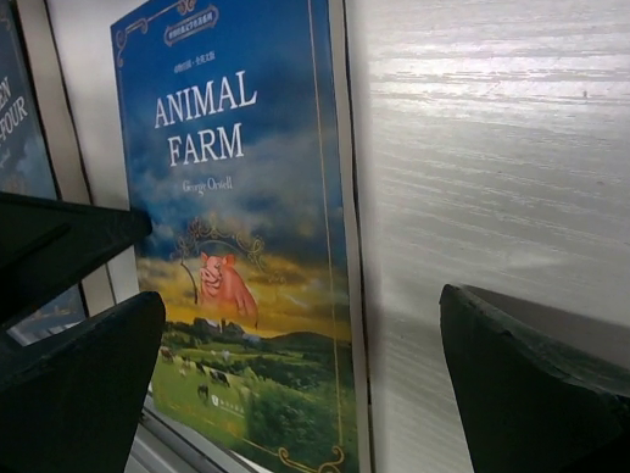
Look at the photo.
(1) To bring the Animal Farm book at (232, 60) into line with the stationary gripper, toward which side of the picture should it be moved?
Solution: right
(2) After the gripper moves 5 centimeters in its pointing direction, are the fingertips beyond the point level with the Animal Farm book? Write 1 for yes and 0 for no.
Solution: 0
